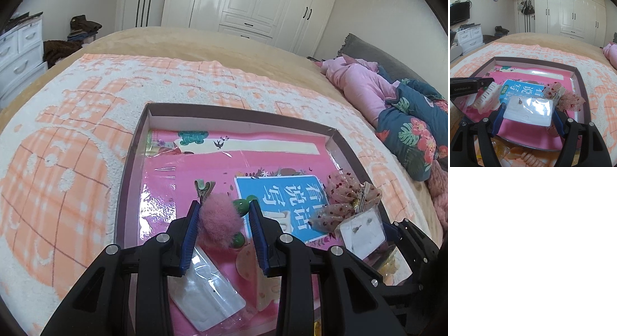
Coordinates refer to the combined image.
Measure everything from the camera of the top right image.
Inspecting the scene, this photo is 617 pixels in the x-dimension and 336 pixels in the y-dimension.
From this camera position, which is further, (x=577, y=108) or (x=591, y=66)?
(x=591, y=66)

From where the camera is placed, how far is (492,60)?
264 mm

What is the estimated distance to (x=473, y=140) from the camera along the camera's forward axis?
1.80 inches

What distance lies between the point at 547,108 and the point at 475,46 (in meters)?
1.634

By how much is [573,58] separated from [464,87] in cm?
44.1

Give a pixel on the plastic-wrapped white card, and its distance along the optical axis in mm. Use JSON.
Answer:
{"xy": [528, 111], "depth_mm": 97}

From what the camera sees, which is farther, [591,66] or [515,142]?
[591,66]

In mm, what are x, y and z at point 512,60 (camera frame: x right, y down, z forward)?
(-75, -80, 265)

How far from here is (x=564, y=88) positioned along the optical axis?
129mm

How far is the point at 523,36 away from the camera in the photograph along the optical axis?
925mm

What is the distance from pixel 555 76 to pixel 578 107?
0.449 ft

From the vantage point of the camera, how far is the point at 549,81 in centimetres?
22.1

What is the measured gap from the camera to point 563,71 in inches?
9.45

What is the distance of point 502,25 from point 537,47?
247.4 centimetres

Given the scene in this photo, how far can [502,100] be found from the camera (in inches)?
6.56

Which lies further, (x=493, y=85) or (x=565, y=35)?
(x=565, y=35)

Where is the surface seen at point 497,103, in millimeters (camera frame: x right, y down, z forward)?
(-78, 42, 154)

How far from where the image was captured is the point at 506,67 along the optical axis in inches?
10.75
